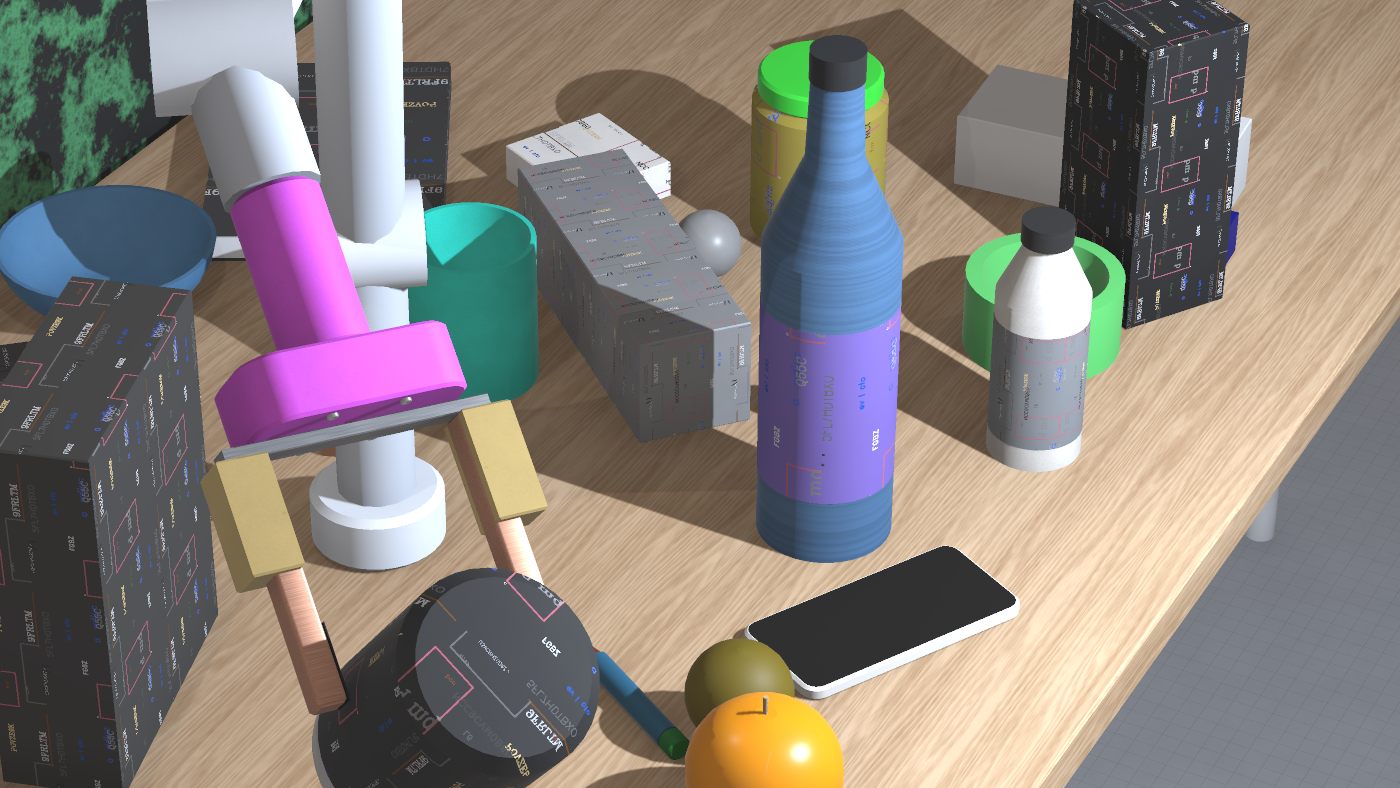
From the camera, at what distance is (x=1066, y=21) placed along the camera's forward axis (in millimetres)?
2573

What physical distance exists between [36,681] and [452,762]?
1.459ft

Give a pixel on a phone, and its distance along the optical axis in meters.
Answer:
(884, 620), 1.992 meters

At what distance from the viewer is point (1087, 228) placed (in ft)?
7.39

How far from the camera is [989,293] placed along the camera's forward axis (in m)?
2.19

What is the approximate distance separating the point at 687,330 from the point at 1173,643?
1.32 metres

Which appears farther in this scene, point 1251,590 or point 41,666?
point 1251,590

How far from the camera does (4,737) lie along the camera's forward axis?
1871mm

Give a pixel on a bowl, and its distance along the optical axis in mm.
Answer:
[105,241], 2297 mm

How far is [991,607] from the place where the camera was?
2002 millimetres

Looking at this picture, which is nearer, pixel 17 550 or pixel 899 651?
pixel 17 550

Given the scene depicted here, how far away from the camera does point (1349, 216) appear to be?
2359mm

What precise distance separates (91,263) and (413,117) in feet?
0.81

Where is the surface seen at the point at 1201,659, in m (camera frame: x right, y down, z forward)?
(0.449, 0.238, 3.323)

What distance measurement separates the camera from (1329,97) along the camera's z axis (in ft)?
8.16

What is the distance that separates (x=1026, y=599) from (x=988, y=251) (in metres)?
0.29

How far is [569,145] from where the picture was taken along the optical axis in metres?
2.38

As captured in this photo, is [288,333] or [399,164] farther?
[399,164]

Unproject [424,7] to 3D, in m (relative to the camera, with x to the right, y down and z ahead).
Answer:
(-0.192, -0.269, 2.584)
